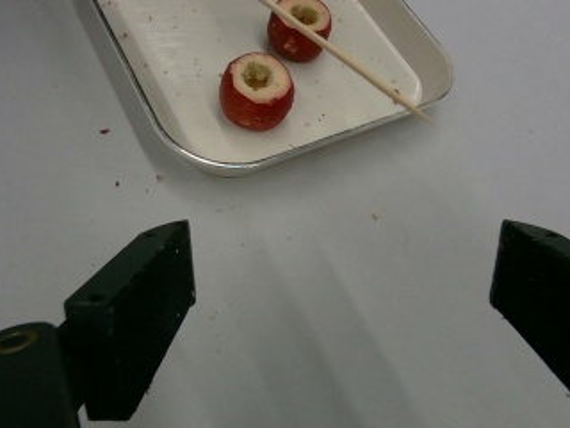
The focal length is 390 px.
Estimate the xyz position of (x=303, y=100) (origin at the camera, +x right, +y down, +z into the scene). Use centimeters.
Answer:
(0.9, -5.3, 18.3)

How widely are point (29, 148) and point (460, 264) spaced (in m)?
0.179

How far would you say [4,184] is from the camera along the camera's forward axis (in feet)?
0.459

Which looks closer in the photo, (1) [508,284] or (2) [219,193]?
(1) [508,284]

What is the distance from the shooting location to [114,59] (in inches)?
6.79

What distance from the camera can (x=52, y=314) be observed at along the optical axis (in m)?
0.126

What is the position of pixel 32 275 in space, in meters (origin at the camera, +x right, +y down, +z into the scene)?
(-0.081, 0.020, 0.129)

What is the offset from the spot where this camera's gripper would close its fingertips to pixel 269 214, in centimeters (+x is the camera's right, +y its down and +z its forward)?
(-2.1, -0.6, 4.6)

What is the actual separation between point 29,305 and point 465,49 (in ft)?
0.845

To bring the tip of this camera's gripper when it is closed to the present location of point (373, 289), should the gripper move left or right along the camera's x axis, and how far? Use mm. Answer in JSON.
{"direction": "right", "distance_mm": 20}

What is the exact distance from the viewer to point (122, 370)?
0.065 metres

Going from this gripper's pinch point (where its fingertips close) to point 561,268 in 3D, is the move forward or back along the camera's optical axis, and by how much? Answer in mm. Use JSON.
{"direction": "back", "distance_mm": 42}

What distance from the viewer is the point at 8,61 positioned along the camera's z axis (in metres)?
0.161

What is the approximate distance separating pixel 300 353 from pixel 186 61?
13.5 centimetres

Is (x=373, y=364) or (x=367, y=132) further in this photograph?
(x=367, y=132)

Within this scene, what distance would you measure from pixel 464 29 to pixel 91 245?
24.7 centimetres

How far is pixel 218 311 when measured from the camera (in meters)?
0.137

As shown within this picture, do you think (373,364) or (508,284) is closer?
(508,284)

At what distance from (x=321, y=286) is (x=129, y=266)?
0.295ft

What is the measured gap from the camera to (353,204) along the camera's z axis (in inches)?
6.61

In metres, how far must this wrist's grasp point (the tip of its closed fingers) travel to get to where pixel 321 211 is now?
0.052

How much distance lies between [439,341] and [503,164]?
0.349ft

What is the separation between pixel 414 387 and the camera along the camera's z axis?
140mm

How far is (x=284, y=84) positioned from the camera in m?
0.157

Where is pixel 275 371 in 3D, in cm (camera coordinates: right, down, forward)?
(-0.3, 5.4, 13.2)

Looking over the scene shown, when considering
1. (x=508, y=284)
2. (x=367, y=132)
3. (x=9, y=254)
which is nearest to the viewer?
(x=508, y=284)

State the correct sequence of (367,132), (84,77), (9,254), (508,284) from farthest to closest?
1. (367,132)
2. (84,77)
3. (9,254)
4. (508,284)
